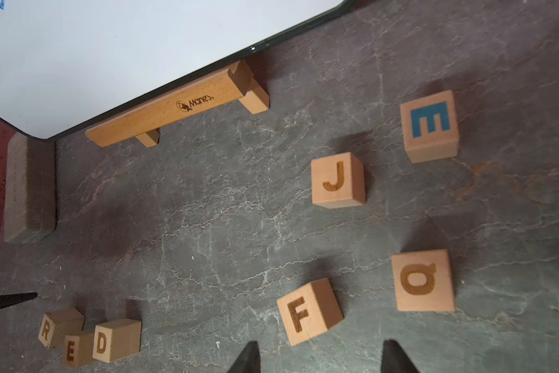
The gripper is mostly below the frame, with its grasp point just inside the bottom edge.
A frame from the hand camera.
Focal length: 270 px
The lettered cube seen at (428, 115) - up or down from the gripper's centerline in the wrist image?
Up.
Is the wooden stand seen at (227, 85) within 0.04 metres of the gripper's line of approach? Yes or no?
No.
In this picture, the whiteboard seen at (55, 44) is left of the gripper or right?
Left.
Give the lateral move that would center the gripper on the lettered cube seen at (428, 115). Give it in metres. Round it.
Right by 0.06 metres.
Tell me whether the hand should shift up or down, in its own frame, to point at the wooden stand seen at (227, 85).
Up.
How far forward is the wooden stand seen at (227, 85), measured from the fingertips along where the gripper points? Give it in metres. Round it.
0.15 metres.
